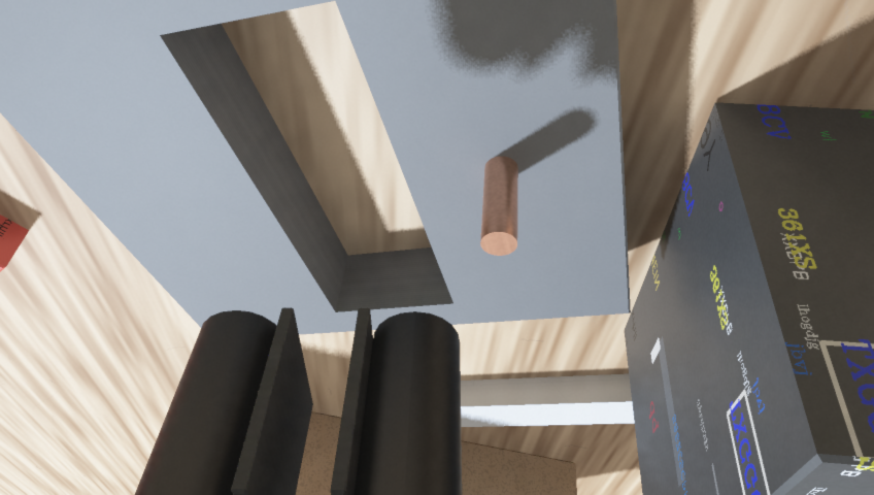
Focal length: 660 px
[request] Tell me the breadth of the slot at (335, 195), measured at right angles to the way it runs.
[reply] Approximately 1.2 inches.
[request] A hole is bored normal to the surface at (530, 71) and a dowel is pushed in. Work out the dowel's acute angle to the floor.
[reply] Approximately 90°.
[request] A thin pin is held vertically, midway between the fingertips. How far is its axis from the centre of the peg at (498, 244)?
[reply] Approximately 1.0 inches.
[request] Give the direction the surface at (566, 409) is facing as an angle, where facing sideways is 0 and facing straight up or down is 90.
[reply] Approximately 90°.
